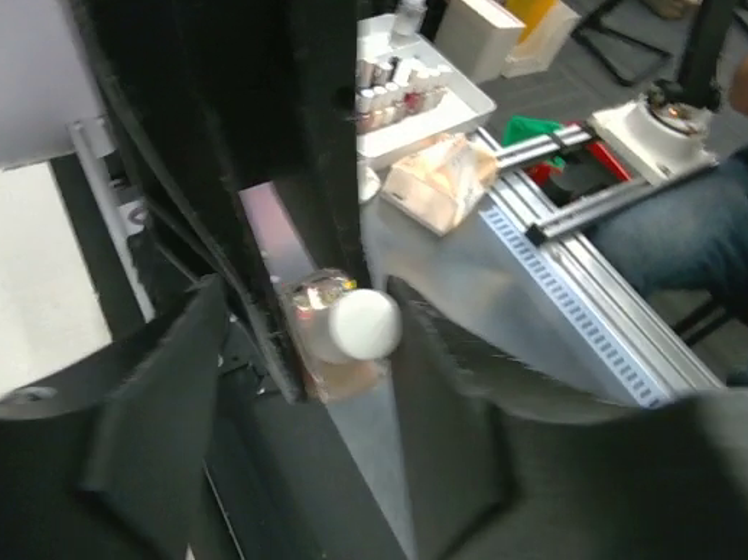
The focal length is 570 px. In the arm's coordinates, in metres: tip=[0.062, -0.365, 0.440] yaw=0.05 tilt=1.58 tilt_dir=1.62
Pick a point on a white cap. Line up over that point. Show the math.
White cap: at (364, 328)
Spot straight below the gripper: (295, 308)
Offset right in the picture ~ 0.012 m
Offset up in the picture ~ -0.020 m
Picture right, in the arm's axes = (cos(yaw), sin(yaw)) = (cos(0.05), sin(0.05)) = (0.999, 0.050)
Picture up, in the arm's axes = (-sin(yaw), cos(yaw)) = (-0.050, 0.999)
Move = offset right * picture right + offset up * picture up = 0.012 * (0.999, 0.050) + (-0.020) * (-0.050, 0.999) = (0.013, -0.019) m
New position = tip + move = (0.062, -0.365) + (0.013, -0.019) = (0.075, -0.384) m
Distance to move = sqrt(0.013**2 + (-0.019)**2) = 0.023 m
Already lined up (within 0.02 m)? 0.023 >= 0.02, so no
